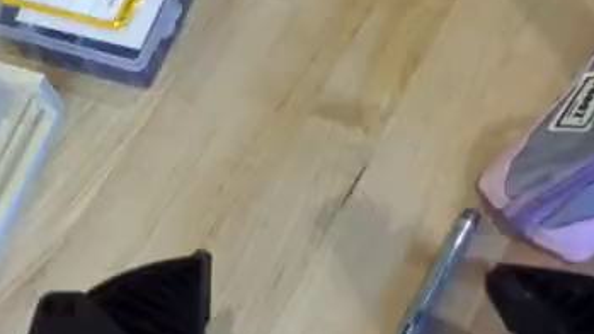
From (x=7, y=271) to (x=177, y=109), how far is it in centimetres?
14.8

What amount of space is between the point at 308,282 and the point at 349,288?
0.075ft

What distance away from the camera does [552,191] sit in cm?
31.9

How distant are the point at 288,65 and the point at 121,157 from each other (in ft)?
0.407

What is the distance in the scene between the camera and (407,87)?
0.407 meters

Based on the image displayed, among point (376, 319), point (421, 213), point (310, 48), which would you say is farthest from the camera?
point (310, 48)

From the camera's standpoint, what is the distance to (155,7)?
0.394 metres

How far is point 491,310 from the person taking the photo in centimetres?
34.7

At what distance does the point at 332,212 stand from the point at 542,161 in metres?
0.112

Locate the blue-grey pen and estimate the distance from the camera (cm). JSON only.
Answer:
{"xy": [414, 324], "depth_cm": 34.0}

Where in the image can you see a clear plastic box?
(159, 41)

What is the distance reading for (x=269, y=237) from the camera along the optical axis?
1.197ft

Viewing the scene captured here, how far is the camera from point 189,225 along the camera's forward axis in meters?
0.368

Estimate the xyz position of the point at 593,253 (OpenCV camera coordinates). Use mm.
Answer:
(155, 46, 350)

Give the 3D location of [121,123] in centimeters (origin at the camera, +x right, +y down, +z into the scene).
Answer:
(-11.5, -2.9, 39.8)

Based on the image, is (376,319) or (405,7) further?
(405,7)

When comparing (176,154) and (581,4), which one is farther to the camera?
(581,4)

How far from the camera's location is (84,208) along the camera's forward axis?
1.222 feet

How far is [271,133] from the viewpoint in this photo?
15.50 inches
